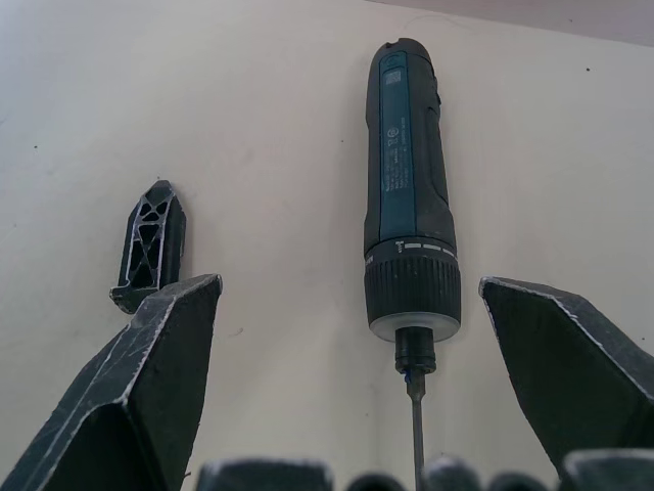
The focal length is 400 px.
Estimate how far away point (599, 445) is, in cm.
6.5
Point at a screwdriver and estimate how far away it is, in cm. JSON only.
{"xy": [412, 280], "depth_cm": 14.8}
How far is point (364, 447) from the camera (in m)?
0.142
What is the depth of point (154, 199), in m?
0.201
